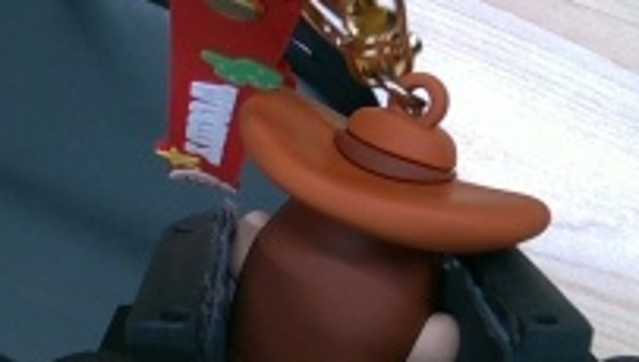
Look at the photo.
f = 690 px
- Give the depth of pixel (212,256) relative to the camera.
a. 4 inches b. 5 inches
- a
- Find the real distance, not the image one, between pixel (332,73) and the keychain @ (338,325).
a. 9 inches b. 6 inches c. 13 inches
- b
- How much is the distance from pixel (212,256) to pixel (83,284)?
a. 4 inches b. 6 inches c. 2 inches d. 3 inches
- b
